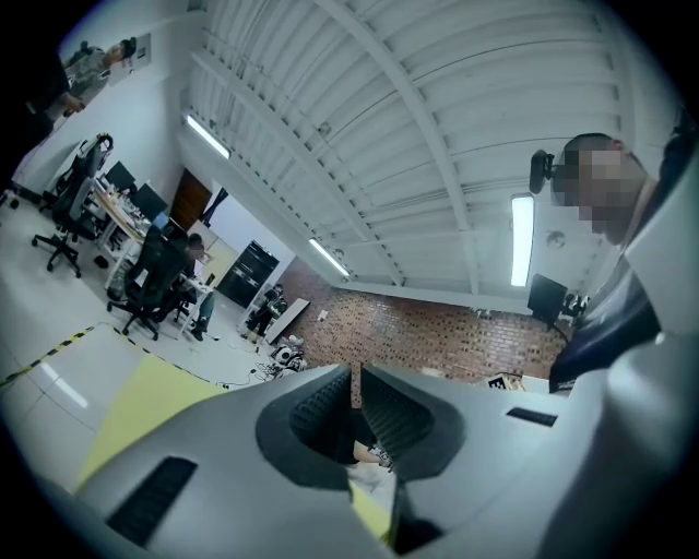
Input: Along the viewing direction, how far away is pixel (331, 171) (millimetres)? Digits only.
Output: 2054
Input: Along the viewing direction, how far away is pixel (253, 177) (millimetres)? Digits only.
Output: 2725
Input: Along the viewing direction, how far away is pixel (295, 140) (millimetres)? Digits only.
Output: 1717
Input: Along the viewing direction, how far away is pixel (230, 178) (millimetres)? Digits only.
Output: 2779
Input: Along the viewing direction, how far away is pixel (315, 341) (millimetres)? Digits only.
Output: 4038
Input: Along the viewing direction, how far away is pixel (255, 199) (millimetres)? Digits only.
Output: 3163
